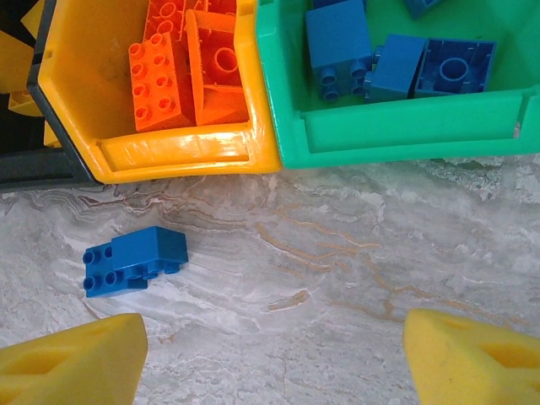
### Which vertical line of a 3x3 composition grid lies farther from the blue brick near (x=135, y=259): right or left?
right

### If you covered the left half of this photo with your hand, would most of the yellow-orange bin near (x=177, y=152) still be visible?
no

